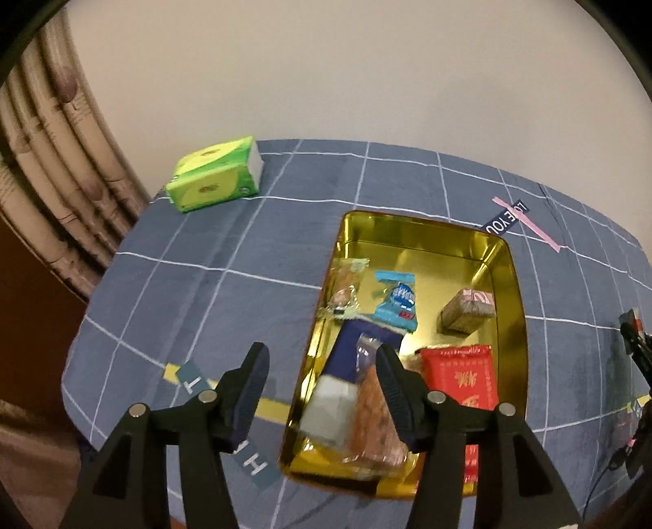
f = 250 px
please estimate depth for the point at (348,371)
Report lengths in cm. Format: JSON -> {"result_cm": 18}
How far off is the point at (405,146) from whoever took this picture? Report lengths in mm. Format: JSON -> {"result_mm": 382}
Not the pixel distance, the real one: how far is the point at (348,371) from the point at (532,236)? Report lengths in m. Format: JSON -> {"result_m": 0.32}
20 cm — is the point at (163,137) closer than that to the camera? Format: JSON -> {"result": false}
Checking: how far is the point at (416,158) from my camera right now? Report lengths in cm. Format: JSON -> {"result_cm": 36}
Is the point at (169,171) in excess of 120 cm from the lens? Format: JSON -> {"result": false}
